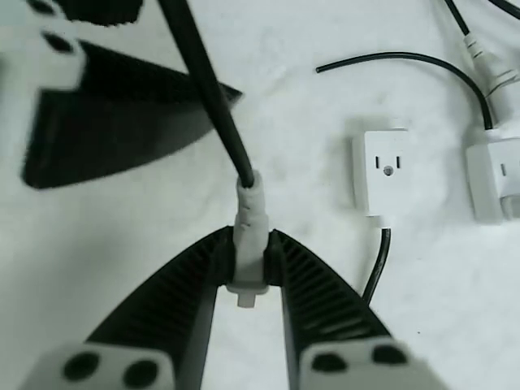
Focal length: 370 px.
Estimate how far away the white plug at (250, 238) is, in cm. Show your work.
Physical size ≈ 1.2 cm
Opposite edges: (232, 237), (268, 240)
Size in the image = √((268 - 232)² + (240 - 237)²) = 36 px
Distance from the camera = focal length · physical size / size in the image = 370 · 1.2 / 36 = 12.3 cm
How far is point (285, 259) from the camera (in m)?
0.116
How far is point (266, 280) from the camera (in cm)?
12.3
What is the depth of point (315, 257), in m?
0.117
